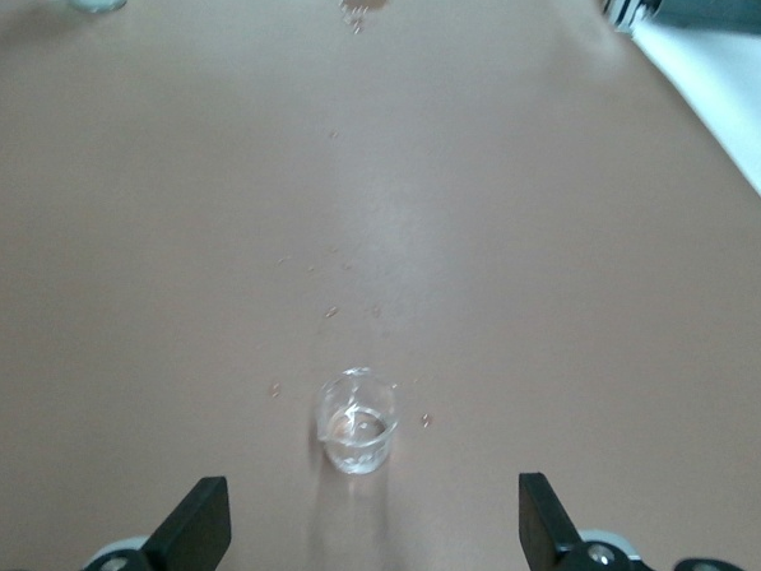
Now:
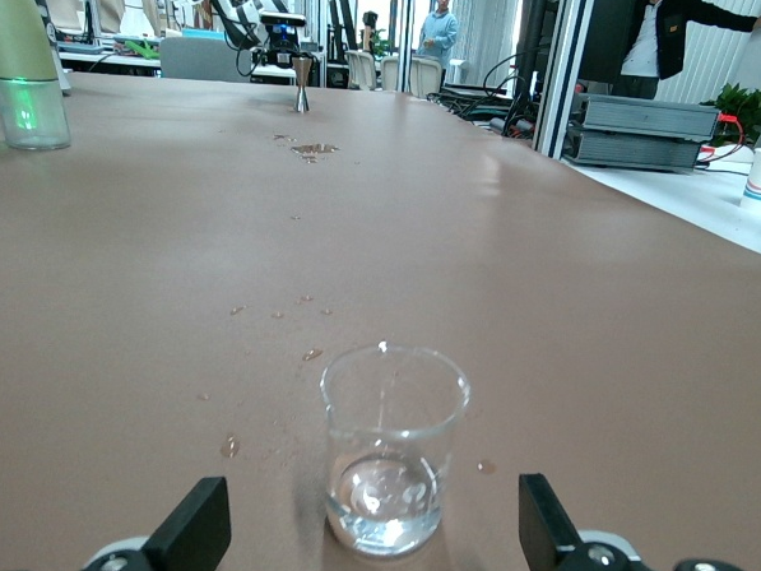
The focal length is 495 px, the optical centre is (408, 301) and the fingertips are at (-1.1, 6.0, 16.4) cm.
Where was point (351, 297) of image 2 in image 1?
[371, 250]
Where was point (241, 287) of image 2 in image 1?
[282, 233]
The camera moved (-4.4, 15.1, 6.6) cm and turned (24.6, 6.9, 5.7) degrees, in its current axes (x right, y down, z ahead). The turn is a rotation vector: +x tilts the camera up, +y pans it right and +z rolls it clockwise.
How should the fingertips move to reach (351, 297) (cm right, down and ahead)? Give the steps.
Match in image 1: (371, 250)
Lens distortion: small
With the camera's turn undone = (371, 250) rotated by (-24.6, -6.9, -5.7) degrees = (312, 477)
Parallax in y = 477 − 297 = 180 px
Pixels from centre = 477 − 301 = 176 px
Depth = (focal length × move down − pixels from centre × move ahead) / parallax = (495 × 15.1 − 176 × 6.6) / 180 = (7474.5 − 1161.6) / 180 = 6312.9 / 180 = 35.1 cm
Right of the camera = (x − centre x) × depth / focal length = (351 − 408) × 35.1 / 495 = -4.0 cm
Down from the camera = (y − centre y) × depth / focal length = (297 − 301) × 35.1 / 495 = -0.3 cm
From the fingertips = (right, down, depth) − fingertips = (-4.0, -0.3, 35.1) − (-1.1, 6.0, 16.4) = (-2.9, -6.3, 18.7) cm
Would the fingertips close on that exact spot? no
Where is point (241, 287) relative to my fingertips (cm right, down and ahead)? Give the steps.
Match in image 1: (282, 233)
Lens distortion: small
With the camera's turn undone = (282, 233) rotated by (-24.6, -6.9, -5.7) degrees = (213, 469)
Parallax in y = 469 − 287 = 182 px
Pixels from centre = 469 − 301 = 168 px
Depth = (focal length × move down − pixels from centre × move ahead) / parallax = (495 × 15.1 − 168 × 6.6) / 182 = (7474.5 − 1108.8) / 182 = 6365.7 / 182 = 35.0 cm
Right of the camera = (x − centre x) × depth / focal length = (241 − 408) × 35.0 / 495 = -11.8 cm
Down from the camera = (y − centre y) × depth / focal length = (287 − 301) × 35.0 / 495 = -1.0 cm
From the fingertips = (right, down, depth) − fingertips = (-11.8, -1.0, 35.0) − (-1.1, 6.0, 16.4) = (-10.7, -7.0, 18.6) cm
Would the fingertips close on that exact spot? no
